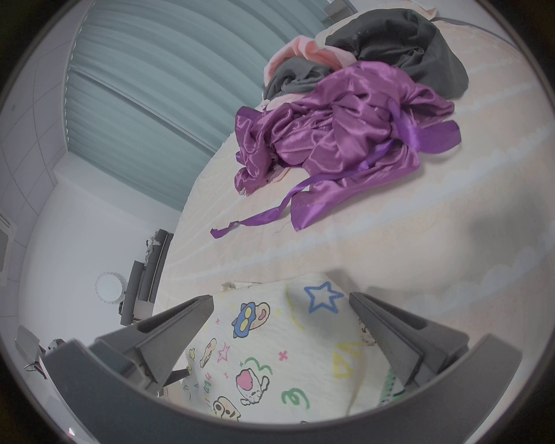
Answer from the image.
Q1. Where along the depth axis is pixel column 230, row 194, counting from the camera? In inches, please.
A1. ~15.7 inches

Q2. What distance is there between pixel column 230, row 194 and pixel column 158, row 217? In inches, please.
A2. ~102.2 inches

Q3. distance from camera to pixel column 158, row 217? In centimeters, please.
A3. ~216.1 centimeters

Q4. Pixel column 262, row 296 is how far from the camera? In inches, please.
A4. ~5.3 inches

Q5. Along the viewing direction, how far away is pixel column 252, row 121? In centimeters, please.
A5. ~23.7 centimeters

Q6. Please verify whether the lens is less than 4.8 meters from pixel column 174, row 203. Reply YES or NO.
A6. YES

